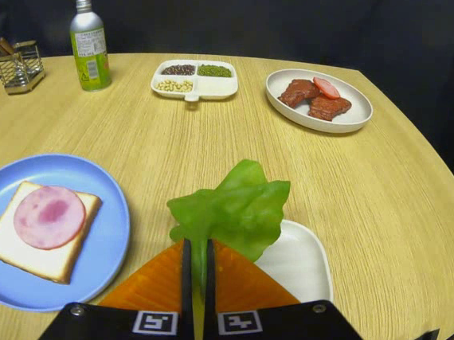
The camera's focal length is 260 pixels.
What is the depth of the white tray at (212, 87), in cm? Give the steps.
True span ≈ 16.8 cm
Opposite edges: (150, 80), (237, 80)
Apparent span = 237 - 150 = 87 px
Distance from the camera = focal length × true span / apparent span = 260 × 16.8 / 87 = 50.2 cm
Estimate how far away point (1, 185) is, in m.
0.239
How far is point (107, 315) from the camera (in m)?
0.061
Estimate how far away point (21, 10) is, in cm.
67.2
